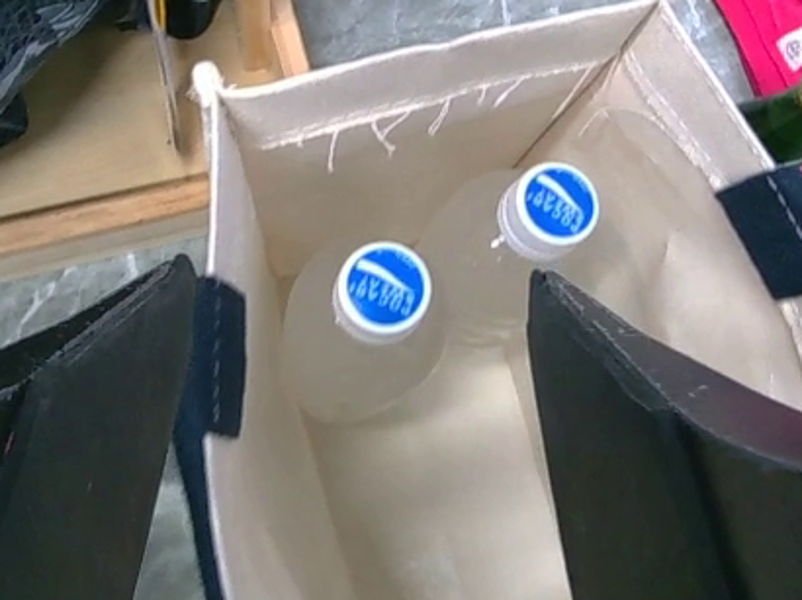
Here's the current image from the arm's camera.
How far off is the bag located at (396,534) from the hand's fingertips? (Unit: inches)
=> About 12 inches.
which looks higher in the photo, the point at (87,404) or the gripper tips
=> The gripper tips.
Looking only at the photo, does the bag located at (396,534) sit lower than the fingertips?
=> Yes.
